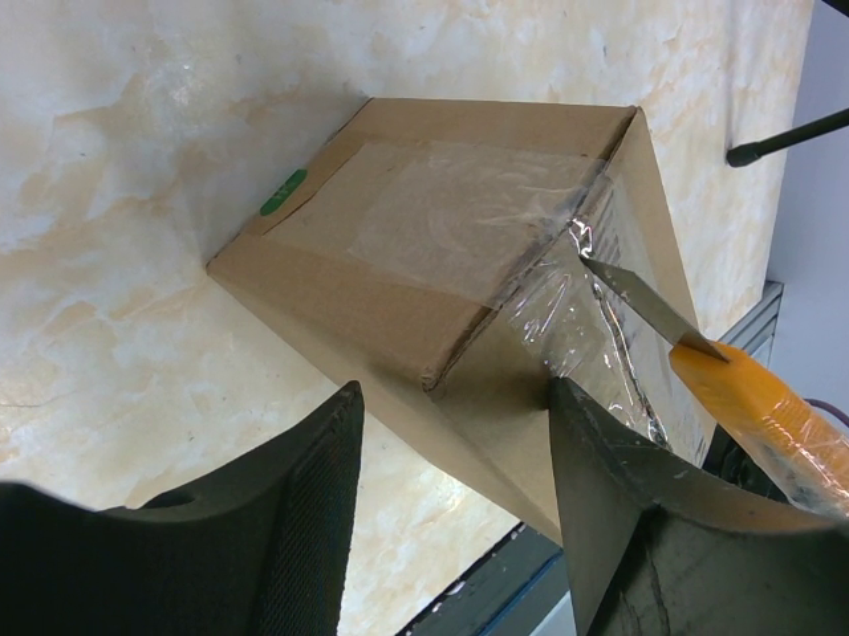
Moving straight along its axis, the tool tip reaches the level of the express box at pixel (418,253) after 3cm.
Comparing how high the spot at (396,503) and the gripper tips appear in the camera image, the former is lower.
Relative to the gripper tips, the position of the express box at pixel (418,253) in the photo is higher.
